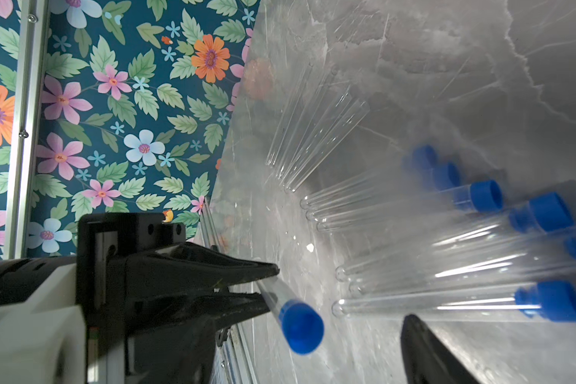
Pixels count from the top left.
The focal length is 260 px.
**Question:** Is the target, the blue stopper @ 553,295, left or right of where the fingers are?
**Answer:** right

**Question:** What's the spacing between the jaw tips and the test tube @ 528,301?
**Answer:** 10.1cm

**Question:** How far does the TCP still need to travel forward to reach the level of the blue stopper @ 553,295?
**Answer:** 1.4cm

